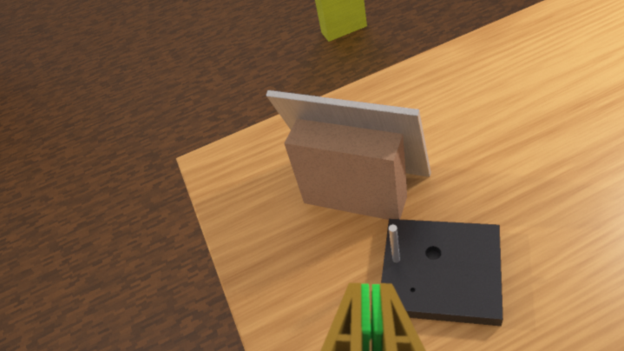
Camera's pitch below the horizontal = 49 degrees
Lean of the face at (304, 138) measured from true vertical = 90 degrees
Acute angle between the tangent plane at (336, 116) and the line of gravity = 18 degrees
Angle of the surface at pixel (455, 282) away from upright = 90 degrees
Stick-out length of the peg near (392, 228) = 2 inches
